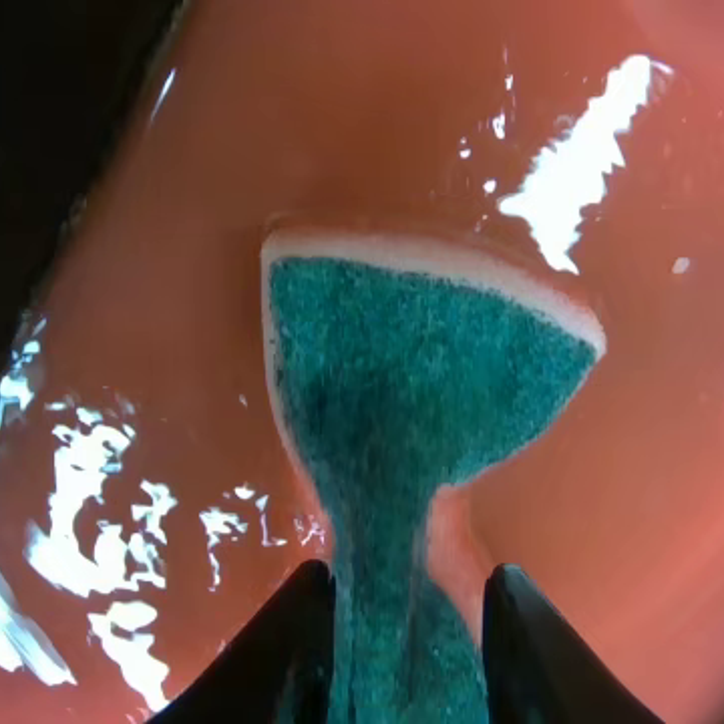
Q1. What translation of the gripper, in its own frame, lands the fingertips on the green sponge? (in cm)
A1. 0.4 cm to the right / 2.1 cm up / 3.0 cm forward.

